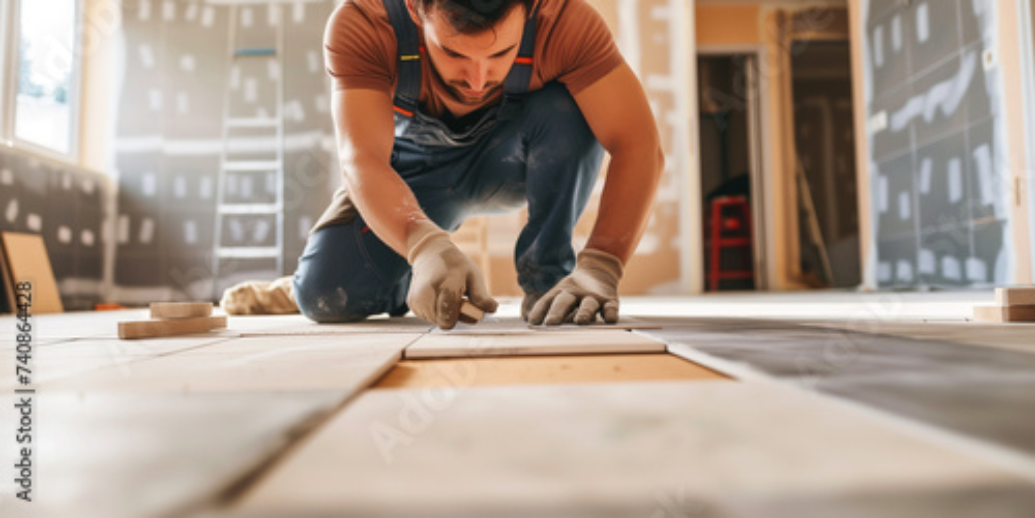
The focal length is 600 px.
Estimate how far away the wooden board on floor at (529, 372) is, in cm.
67.1
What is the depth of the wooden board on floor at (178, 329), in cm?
121.2
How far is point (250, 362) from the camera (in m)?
0.630
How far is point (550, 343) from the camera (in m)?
0.816
